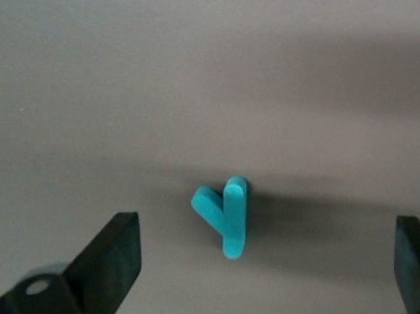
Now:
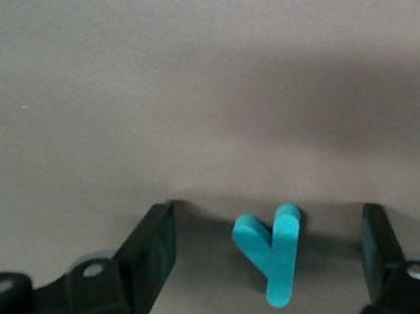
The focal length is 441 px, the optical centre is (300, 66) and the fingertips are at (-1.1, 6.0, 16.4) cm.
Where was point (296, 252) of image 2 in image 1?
[246, 211]
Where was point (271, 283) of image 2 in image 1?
[226, 240]
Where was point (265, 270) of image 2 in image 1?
[220, 230]
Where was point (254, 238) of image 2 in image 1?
[210, 206]
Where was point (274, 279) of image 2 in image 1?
[228, 236]
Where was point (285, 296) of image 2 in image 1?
[239, 248]
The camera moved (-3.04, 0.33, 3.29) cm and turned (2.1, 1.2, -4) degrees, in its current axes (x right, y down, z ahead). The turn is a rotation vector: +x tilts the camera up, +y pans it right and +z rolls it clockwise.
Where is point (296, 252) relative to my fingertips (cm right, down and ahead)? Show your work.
Match in image 1: (246, 211)
Lens distortion: small
Corrected for the turn = (246, 211) rotated by (-2.1, -1.2, 4) degrees = (225, 225)
Disparity in x = 225 - 296 = -71 px
Pixels from centre = 225 - 300 = -75 px
Depth = (focal length * move right - pixels from centre * move ahead) / disparity = (441 * (-3.04) - (-75) * 3.29) / (-71) = (-1340.64 - (-246.75)) / (-71) = -1093.89 / (-71) = 15.4 cm
Right of the camera = (x - centre x) * depth / focal length = (296 - 300) * 15.4 / 441 = -0.1 cm
Down from the camera = (y - centre y) * depth / focal length = (252 - 66) * 15.4 / 441 = 6.5 cm
From the fingertips = (right, down, depth) - fingertips = (-0.1, 6.5, 15.4) - (-1.1, 6.0, 16.4) = (1.0, 0.5, -1.0) cm
Between the fingers? yes
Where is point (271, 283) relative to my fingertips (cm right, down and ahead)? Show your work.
Match in image 1: (226, 240)
Lens distortion: small
Corrected for the turn = (226, 240) rotated by (-2.1, -1.2, 4) degrees = (202, 254)
Disparity in x = 202 - 271 = -69 px
Pixels from centre = 202 - 300 = -98 px
Depth = (focal length * move right - pixels from centre * move ahead) / disparity = (441 * (-3.04) - (-98) * 3.29) / (-69) = (-1340.64 - (-322.42)) / (-69) = -1018.22 / (-69) = 14.8 cm
Right of the camera = (x - centre x) * depth / focal length = (271 - 300) * 14.8 / 441 = -1.0 cm
Down from the camera = (y - centre y) * depth / focal length = (283 - 66) * 14.8 / 441 = 7.3 cm
From the fingertips = (right, down, depth) - fingertips = (-1.0, 7.3, 14.8) - (-1.1, 6.0, 16.4) = (0.1, 1.3, -1.6) cm
Between the fingers? maybe
